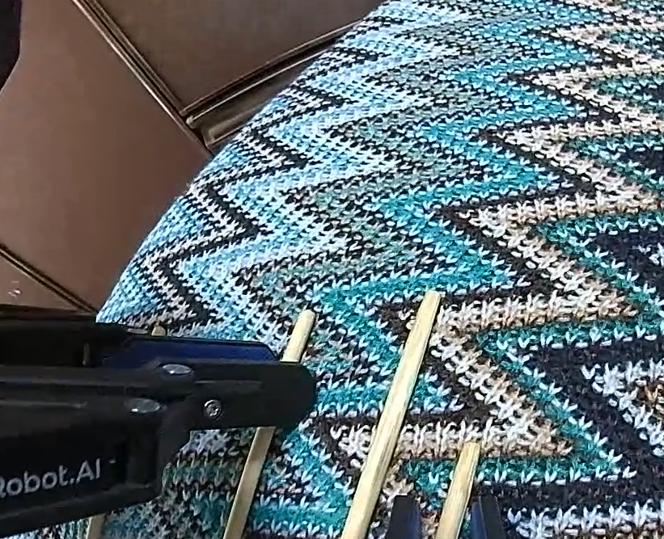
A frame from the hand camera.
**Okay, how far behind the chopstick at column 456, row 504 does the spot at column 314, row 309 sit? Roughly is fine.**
2 inches more distance.

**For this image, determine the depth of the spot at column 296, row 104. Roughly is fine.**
Close to 10 inches.

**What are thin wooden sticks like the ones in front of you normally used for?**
Possibly eating food, as chopsticks

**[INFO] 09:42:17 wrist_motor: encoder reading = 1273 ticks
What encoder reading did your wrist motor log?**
1273 ticks

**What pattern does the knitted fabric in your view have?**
Zigzag stripes

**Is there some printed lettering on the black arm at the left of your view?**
Yes, there is.

